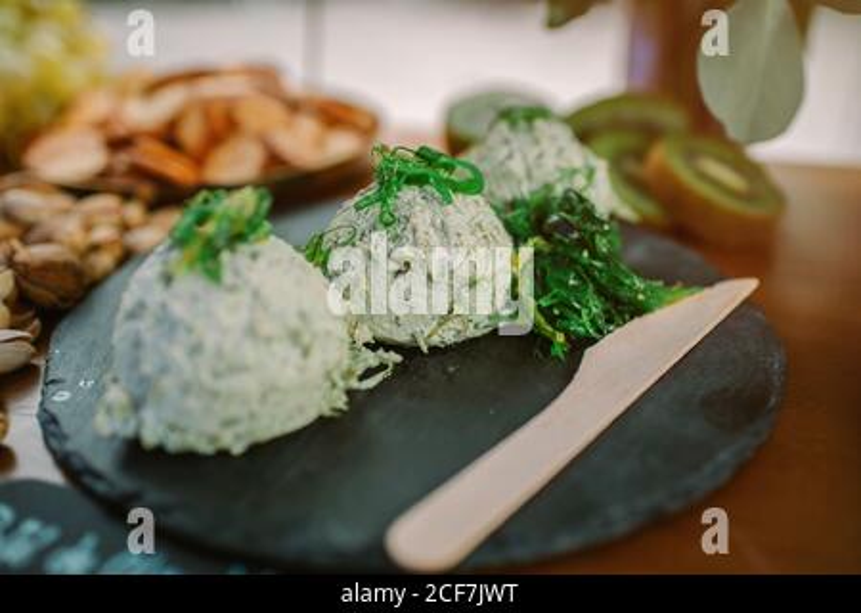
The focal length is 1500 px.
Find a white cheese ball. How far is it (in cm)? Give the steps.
Position in the image: (226, 353)
Endpoints: (108, 385), (343, 320)
Apparent span = √((343 − 108)² + (385 − 320)²) = 244 px
Physical span ≈ 8.2 cm
Distance = focal length × physical span / apparent span = 1500 × 8.2 / 244 = 50.4 cm
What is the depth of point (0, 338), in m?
0.562
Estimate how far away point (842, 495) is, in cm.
51.4
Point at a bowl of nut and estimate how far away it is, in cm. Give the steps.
Position in the image: (201, 135)
Endpoints: (29, 142), (374, 127)
Apparent span = √((374 − 29)² + (142 − 127)²) = 345 px
Physical span ≈ 17.8 cm
Distance = focal length × physical span / apparent span = 1500 × 17.8 / 345 = 77.4 cm
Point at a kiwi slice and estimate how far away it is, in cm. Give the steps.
Position in the image: (714, 188)
Endpoints: (649, 152), (773, 227)
Apparent span = √((773 − 649)² + (227 − 152)²) = 145 px
Physical span ≈ 7.1 cm
Distance = focal length × physical span / apparent span = 1500 × 7.1 / 145 = 73.4 cm
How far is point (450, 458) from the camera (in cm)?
50.7
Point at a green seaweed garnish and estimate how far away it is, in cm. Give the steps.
Position in the image: (580, 269)
Endpoints: (525, 198), (622, 324)
Apparent span = √((622 − 525)² + (324 − 198)²) = 159 px
Physical span ≈ 6.4 cm
Distance = focal length × physical span / apparent span = 1500 × 6.4 / 159 = 60.4 cm
